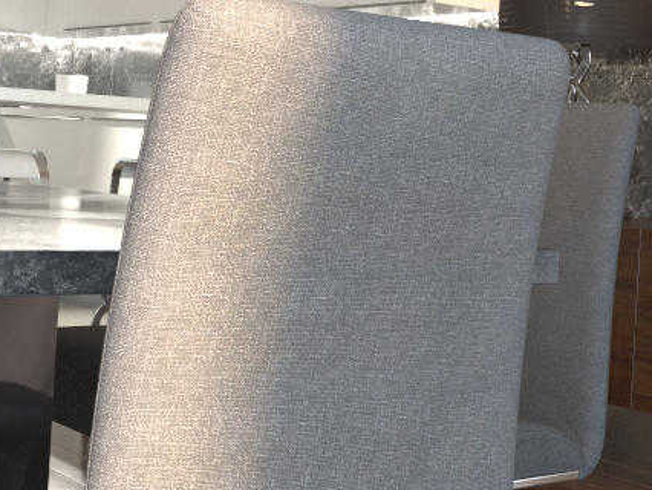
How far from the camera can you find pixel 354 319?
103 cm

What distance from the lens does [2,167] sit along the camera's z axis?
12.7 feet

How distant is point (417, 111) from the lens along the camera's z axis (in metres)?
1.01

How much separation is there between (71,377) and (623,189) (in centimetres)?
102

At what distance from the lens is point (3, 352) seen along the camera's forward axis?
1.58m

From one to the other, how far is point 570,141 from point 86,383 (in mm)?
916

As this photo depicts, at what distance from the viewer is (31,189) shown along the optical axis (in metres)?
2.54

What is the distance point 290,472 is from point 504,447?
0.22 m

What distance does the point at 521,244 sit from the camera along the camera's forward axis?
44.2 inches

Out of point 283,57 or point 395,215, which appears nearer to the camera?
point 283,57

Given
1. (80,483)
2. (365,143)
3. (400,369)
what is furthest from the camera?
(80,483)

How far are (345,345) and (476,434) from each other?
0.17 m

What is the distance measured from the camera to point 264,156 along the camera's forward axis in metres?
0.95

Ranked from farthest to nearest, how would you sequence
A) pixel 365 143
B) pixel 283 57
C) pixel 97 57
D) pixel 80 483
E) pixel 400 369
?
pixel 97 57
pixel 80 483
pixel 400 369
pixel 365 143
pixel 283 57

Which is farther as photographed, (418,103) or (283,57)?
(418,103)

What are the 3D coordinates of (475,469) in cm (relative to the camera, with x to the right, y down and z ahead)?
(13, 19, 114)

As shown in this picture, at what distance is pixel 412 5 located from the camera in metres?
5.38

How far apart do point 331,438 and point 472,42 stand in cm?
32

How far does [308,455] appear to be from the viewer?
1.03 metres

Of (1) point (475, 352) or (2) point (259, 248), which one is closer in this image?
(2) point (259, 248)

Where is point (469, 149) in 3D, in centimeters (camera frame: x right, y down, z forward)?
(11, -8, 105)

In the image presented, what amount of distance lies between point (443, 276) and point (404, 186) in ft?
0.30

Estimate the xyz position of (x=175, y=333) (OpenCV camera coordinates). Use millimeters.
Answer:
(-103, 60, 953)
